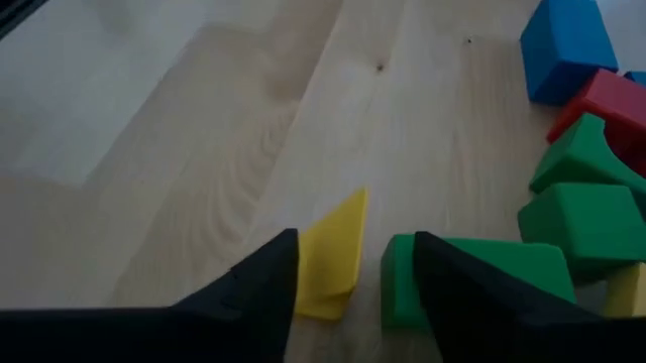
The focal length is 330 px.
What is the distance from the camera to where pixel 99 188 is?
15.8 centimetres

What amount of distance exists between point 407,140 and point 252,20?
0.445 feet

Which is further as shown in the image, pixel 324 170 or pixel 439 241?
pixel 324 170

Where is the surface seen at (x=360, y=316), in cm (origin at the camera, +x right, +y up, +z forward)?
(1.4, -5.3, 13.1)

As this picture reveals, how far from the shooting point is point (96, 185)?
159mm

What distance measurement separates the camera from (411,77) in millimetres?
196

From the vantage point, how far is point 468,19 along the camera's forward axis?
22.4 centimetres

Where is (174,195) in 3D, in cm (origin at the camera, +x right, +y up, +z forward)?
(-7.2, -0.6, 15.6)

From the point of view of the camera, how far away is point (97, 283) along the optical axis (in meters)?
0.136

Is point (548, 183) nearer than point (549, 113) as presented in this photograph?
Yes

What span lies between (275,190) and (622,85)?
0.557ft

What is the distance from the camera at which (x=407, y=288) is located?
0.109 metres

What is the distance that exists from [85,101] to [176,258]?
115 millimetres

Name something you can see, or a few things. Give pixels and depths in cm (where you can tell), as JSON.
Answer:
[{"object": "yellow wedge", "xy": [332, 255]}, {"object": "green block", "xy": [523, 264], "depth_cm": 11.2}]

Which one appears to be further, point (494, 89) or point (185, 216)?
point (494, 89)

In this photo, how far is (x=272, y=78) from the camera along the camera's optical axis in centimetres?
19.5

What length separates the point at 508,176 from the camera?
0.163 meters

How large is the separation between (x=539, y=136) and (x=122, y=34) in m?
0.261
